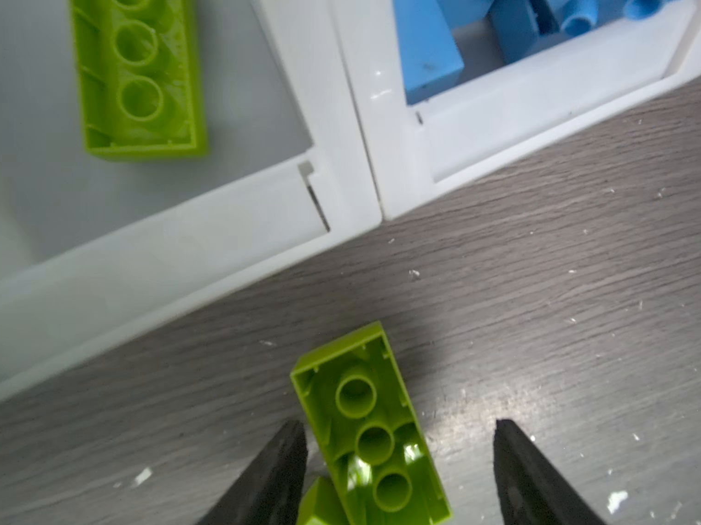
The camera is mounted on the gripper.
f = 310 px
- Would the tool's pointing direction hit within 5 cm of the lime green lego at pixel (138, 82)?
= no
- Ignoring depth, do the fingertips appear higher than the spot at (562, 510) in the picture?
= yes
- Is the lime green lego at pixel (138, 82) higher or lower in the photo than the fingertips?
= higher
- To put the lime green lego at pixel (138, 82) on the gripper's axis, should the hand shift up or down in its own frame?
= up
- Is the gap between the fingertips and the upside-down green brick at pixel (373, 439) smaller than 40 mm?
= yes
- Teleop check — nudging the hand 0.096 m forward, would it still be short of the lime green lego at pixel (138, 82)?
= no
